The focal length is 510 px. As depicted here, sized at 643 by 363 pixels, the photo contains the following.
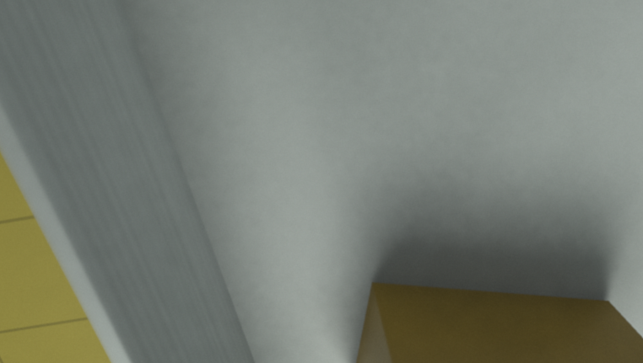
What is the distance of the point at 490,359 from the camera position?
11.6 centimetres

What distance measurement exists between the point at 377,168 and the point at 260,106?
0.032 metres

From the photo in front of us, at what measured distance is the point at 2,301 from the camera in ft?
0.456

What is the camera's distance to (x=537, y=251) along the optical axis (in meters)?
0.138

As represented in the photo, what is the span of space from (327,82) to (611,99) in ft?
0.221

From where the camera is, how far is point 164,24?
0.110 metres

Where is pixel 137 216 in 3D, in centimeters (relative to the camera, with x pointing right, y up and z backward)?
(-3.3, -0.6, -9.0)

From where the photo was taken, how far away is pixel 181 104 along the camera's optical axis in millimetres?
117

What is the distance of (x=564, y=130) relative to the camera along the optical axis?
0.124m

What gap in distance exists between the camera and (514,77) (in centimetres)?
11.9

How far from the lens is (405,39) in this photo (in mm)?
114

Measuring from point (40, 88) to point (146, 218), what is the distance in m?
0.033

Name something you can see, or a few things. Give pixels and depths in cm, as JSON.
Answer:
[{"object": "block", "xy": [500, 344], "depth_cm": 12.1}, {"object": "bin", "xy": [325, 159], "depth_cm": 12.4}]

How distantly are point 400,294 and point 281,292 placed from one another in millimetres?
32

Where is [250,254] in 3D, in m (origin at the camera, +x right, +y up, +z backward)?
(-0.019, -0.019, -0.134)
